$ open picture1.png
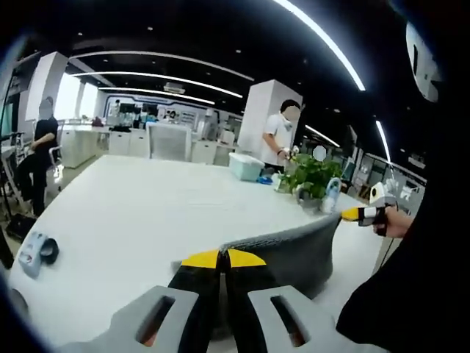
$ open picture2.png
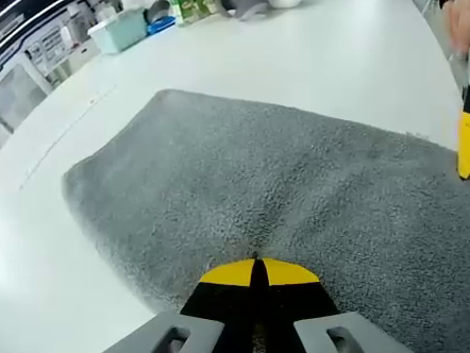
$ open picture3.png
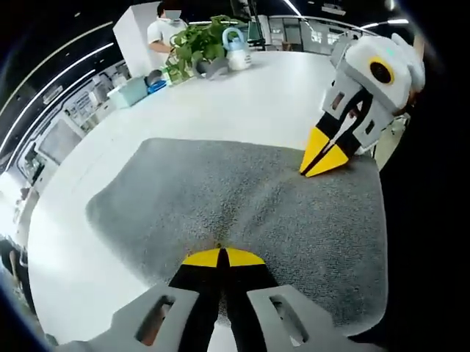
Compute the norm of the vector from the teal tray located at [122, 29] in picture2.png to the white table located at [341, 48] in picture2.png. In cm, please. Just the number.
69.1
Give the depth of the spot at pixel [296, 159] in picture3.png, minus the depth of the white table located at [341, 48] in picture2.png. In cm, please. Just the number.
-11.0
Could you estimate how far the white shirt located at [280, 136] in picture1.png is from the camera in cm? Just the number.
173.2
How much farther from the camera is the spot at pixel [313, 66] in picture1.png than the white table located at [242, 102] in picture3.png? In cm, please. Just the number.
177.1
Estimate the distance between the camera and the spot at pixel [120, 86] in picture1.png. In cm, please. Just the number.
406.4
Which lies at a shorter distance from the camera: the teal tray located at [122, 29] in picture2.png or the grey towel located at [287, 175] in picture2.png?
grey towel
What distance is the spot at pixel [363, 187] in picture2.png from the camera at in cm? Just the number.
12.3
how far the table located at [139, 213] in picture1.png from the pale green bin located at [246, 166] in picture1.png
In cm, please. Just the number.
69.8
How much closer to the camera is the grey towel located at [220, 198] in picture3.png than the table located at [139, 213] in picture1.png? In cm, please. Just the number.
25.5
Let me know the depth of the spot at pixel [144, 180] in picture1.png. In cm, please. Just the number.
63.0
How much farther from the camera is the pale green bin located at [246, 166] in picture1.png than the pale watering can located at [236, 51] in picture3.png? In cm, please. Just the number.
48.4
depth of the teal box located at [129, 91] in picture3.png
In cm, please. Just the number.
55.9
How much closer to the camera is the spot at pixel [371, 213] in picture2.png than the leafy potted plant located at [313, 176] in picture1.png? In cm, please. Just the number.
65.9
